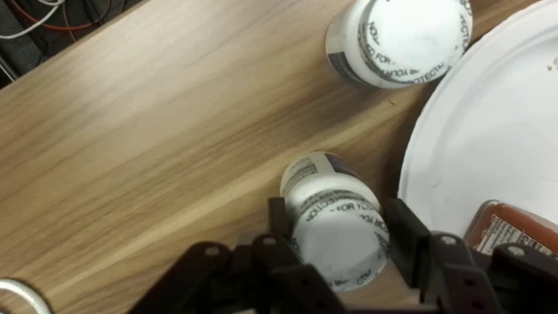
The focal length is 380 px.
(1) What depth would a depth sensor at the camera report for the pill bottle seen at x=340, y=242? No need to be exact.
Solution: That's 15 cm.
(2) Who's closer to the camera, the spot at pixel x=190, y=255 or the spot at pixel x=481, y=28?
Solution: The spot at pixel x=190, y=255, by the look of it.
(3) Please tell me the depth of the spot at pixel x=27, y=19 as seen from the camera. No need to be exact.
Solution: It's roughly 121 cm from the lens.
